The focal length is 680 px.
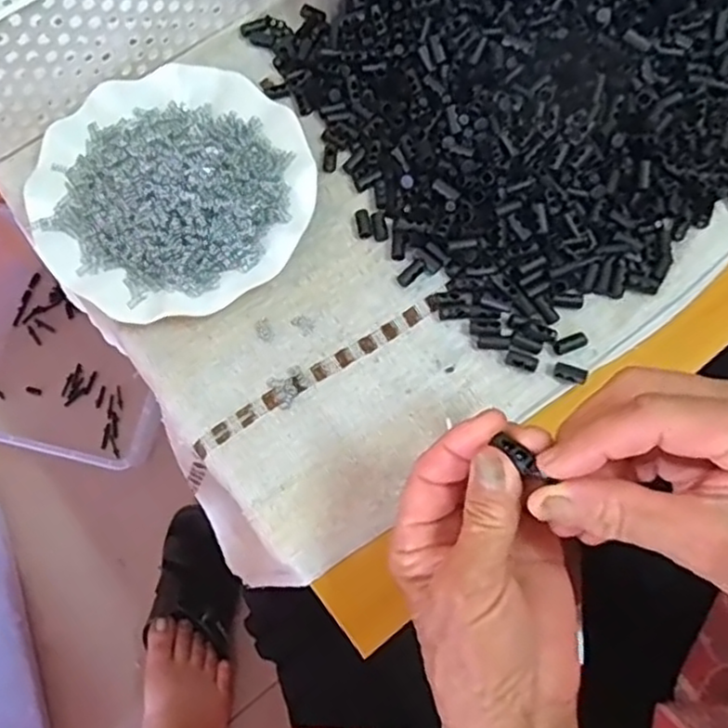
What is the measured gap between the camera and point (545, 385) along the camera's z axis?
0.426 m

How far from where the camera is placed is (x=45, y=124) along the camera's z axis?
1.455 feet

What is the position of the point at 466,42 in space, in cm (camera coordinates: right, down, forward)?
(6.3, -20.8, 45.1)

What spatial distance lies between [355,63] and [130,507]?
0.651m

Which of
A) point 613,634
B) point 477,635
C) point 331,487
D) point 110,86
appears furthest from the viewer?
point 613,634

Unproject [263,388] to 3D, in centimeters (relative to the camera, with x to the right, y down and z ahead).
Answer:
(-6.3, 1.5, 41.0)

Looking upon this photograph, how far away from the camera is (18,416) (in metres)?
0.868

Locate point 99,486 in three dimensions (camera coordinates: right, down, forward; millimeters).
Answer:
(-356, 164, 868)

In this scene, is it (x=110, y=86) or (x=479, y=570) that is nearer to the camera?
(x=479, y=570)

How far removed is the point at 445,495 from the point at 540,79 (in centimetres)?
29.0

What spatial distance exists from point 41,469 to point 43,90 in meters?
0.569

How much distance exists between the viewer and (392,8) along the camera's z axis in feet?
1.490

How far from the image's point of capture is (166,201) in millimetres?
398

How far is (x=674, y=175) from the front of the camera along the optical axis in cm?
46.5

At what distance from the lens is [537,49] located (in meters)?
0.454

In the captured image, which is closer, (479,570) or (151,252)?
(479,570)

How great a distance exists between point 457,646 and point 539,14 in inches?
15.08

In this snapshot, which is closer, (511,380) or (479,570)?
(479,570)

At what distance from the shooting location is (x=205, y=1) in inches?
18.10

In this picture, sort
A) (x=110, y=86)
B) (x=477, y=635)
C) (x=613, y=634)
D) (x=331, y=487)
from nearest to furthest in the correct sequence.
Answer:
(x=477, y=635), (x=331, y=487), (x=110, y=86), (x=613, y=634)

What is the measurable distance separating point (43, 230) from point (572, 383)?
34.0 centimetres

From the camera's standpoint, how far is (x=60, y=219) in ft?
1.363

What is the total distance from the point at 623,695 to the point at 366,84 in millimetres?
480
